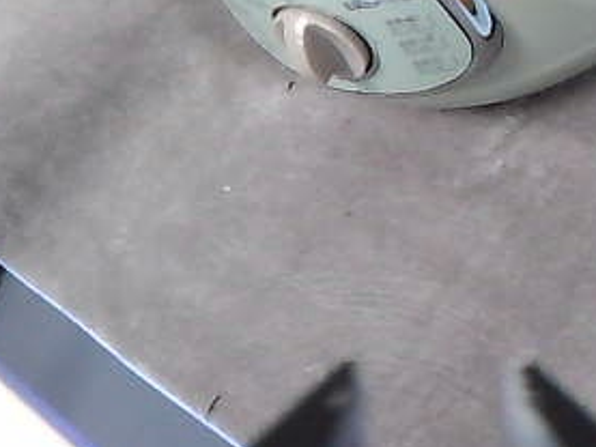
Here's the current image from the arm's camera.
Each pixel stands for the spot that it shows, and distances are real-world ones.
The straight-line distance between the spot at (317, 59) and the spot at (338, 321) is 115mm.
In this image, the depth of the spot at (506, 445) is roughly 348mm.
Of the two, the spot at (508, 336) and the spot at (130, 261), the one nearest the camera is the spot at (508, 336).
The distance between the lens and the spot at (491, 308) is 374mm.
The camera depth at the spot at (478, 398) is 362mm.
The image puts the spot at (338, 321) at a depth of 412mm.
From where the picture was taken, the spot at (317, 59) is about 361mm away.
